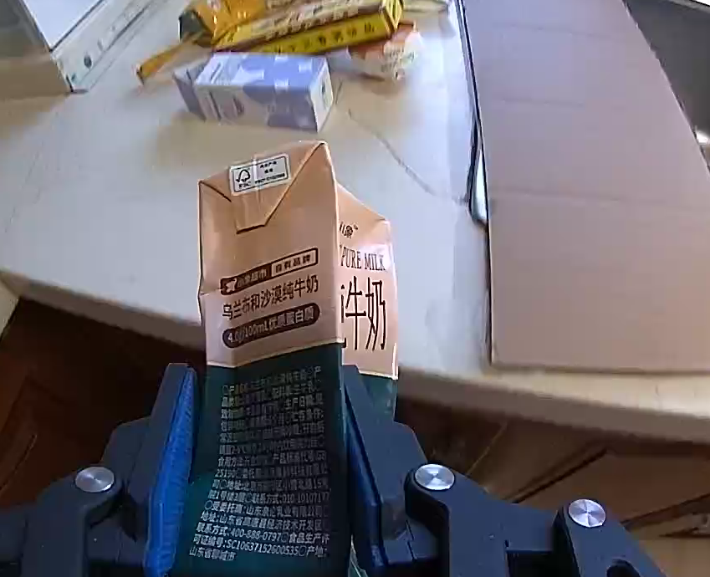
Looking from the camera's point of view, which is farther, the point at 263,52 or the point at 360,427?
the point at 263,52

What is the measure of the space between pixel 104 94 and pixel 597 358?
454 mm

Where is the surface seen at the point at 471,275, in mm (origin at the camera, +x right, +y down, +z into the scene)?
(68, -7, 297)

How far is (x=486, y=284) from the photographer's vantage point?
293 mm

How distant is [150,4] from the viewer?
1.678 ft

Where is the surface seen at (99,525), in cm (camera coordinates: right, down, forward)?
(-3.8, 3.9, 6.8)

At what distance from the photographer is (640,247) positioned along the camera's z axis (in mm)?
292

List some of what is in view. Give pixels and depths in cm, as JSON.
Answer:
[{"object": "upright tan-and-green milk carton", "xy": [280, 345], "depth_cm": 11.2}]

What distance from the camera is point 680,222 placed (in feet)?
0.97

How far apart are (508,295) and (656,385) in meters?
0.11

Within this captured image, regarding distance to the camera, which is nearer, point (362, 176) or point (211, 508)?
point (211, 508)

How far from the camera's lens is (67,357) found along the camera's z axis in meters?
0.43

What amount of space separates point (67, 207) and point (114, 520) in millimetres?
341

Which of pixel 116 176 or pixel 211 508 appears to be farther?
pixel 116 176

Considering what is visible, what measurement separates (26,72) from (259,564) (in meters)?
0.54

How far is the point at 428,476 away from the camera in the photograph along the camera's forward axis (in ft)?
0.27

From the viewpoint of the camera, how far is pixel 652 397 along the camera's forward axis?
25.4 centimetres

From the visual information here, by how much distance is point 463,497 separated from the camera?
7.7cm
